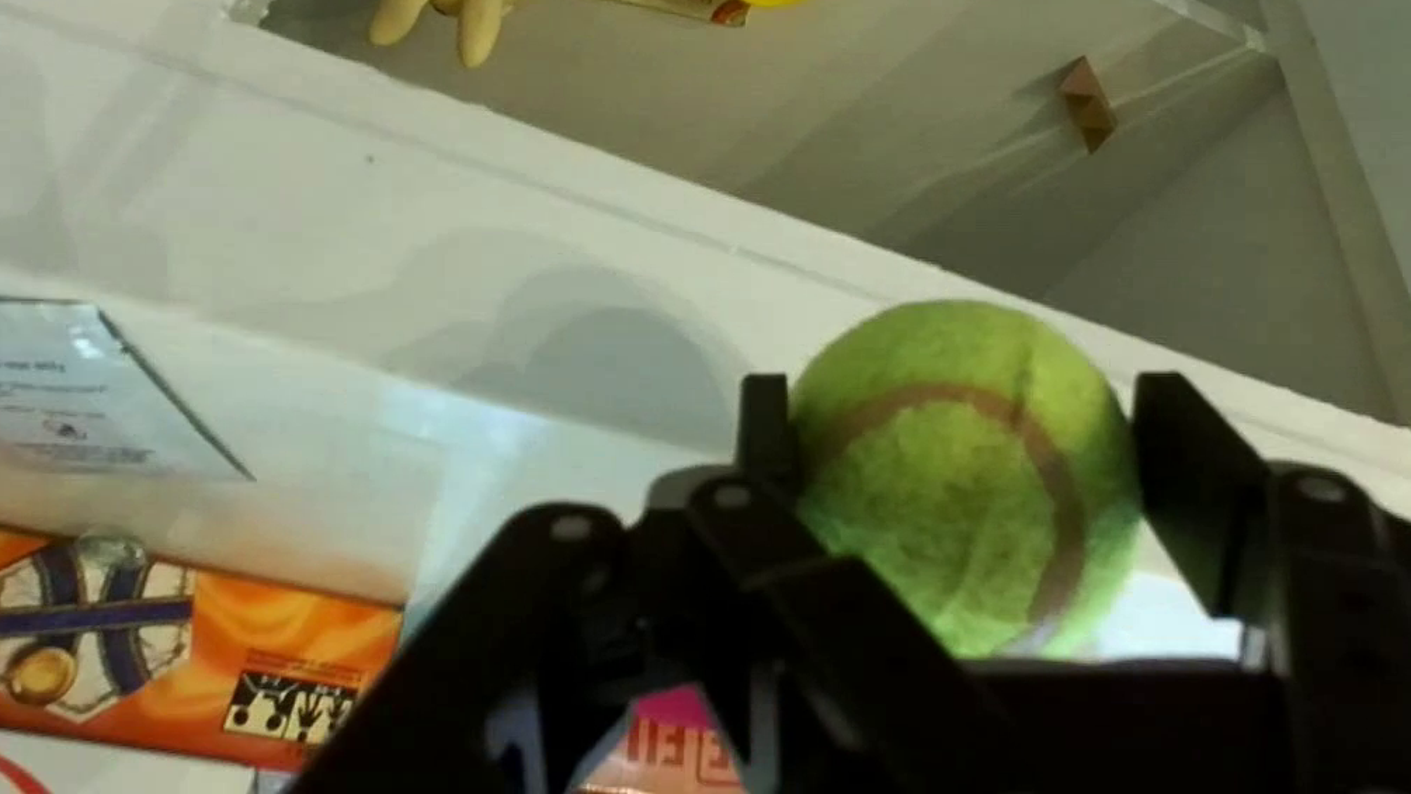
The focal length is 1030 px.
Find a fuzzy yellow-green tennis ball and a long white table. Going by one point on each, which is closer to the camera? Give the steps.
Fuzzy yellow-green tennis ball: at (965, 471), depth ≈ 14.5 cm
Long white table: at (298, 218), depth ≈ 22.7 cm
Compare the depths: 14.5 < 22.7
Closer to the camera: fuzzy yellow-green tennis ball
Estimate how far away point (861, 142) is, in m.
0.691
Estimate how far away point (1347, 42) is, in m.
0.554
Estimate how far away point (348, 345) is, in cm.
21.6
